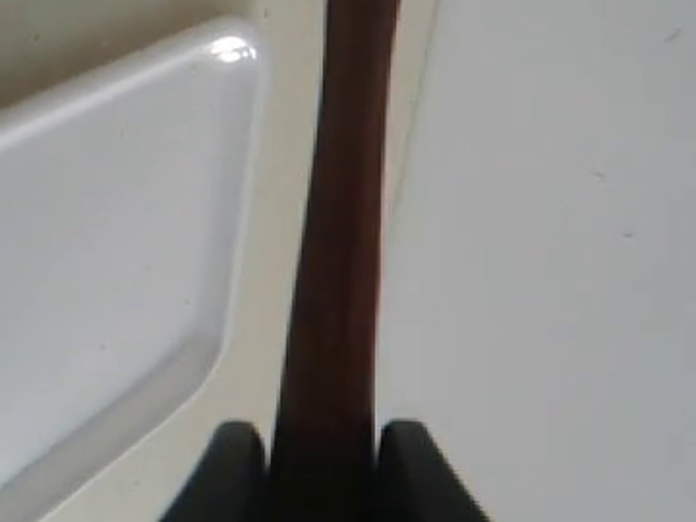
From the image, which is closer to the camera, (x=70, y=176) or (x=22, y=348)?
(x=70, y=176)

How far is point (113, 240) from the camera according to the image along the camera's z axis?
1.072ft

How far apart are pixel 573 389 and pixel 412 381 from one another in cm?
13.2

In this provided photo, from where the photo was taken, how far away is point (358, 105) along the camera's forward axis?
0.112 m

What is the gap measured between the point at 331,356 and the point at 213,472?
18 mm

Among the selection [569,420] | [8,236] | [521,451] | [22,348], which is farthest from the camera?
[521,451]

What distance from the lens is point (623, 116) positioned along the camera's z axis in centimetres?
42.3

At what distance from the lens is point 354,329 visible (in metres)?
0.108

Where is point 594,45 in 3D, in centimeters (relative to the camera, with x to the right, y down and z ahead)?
(10.6, -9.3, 41.3)

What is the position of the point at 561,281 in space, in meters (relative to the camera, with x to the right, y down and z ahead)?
(0.111, 0.010, 0.499)

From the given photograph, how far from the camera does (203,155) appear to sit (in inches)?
13.59

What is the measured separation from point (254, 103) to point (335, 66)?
0.235 m

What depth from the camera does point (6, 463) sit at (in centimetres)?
34.6

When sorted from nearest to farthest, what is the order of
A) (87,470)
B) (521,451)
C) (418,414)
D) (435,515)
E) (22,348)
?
(435,515) → (22,348) → (87,470) → (521,451) → (418,414)

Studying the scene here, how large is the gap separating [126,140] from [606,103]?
0.223 metres

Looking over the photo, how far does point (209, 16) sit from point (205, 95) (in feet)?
0.100

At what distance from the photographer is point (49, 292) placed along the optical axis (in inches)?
12.31

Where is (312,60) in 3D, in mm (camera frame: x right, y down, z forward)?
(-14, -79, 375)

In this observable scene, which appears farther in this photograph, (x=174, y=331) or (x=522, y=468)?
(x=522, y=468)

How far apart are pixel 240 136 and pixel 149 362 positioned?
107 mm

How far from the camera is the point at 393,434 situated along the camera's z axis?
11.3 centimetres

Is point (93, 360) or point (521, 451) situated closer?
point (93, 360)

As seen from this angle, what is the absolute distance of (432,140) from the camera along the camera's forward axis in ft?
1.670
